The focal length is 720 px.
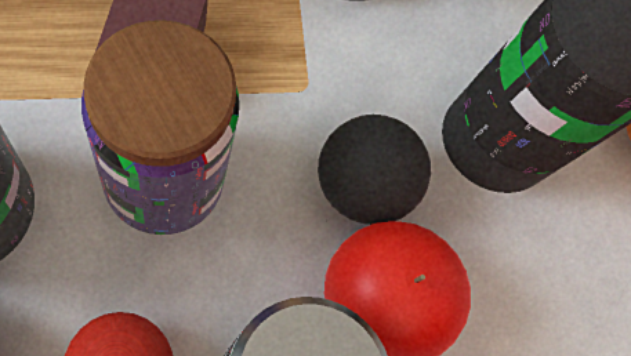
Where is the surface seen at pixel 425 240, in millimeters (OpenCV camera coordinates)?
(58, 33, 403)

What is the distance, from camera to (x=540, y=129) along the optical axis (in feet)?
1.333

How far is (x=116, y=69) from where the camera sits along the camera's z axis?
324 mm

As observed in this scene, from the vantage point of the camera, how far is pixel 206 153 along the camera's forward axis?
337mm

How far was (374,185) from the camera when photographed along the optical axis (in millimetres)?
415

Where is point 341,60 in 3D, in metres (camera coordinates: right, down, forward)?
(0.017, -0.082, 0.505)

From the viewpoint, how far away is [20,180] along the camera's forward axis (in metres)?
0.385

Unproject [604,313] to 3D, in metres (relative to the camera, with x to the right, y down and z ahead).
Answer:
(0.175, 0.083, 0.482)

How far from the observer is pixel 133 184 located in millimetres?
347

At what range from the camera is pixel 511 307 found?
472 mm

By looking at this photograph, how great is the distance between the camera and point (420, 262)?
39.2 centimetres

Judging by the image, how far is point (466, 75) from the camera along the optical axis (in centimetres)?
51.9
